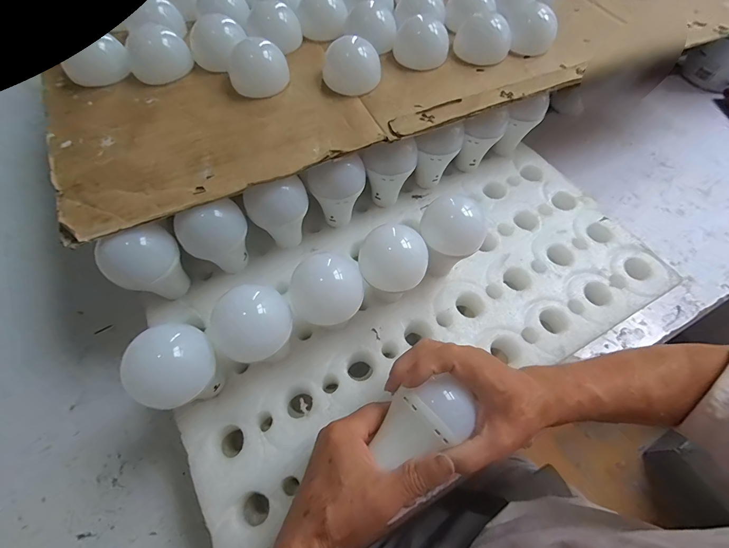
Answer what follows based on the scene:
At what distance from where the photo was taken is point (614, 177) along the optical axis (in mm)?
609

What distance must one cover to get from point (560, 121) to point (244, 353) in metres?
0.736

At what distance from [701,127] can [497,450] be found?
0.812 metres

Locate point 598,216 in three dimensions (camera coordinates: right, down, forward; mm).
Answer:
(310, -77, 459)

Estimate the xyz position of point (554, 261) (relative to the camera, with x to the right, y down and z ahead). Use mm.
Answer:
(235, -16, 426)

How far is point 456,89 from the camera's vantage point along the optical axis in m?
0.403

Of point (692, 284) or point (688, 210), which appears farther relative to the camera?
point (688, 210)

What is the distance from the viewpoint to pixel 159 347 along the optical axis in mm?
270

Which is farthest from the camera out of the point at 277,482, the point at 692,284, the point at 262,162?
the point at 692,284

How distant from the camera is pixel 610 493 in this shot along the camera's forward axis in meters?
1.038

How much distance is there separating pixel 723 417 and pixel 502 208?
0.970ft

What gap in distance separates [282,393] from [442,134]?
1.133ft

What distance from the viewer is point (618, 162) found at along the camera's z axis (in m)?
0.633

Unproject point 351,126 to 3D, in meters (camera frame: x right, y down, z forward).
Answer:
(-0.014, -0.159, 0.373)

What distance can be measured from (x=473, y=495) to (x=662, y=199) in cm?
56.5

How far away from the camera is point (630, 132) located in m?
0.659

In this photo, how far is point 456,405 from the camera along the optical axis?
0.272 metres

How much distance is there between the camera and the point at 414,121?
37.5 centimetres

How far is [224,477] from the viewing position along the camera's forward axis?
0.299 metres

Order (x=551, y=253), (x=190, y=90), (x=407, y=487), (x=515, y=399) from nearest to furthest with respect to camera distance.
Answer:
(x=407, y=487), (x=515, y=399), (x=190, y=90), (x=551, y=253)

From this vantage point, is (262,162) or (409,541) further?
(409,541)

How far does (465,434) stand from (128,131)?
425mm

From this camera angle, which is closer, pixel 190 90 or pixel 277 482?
pixel 277 482
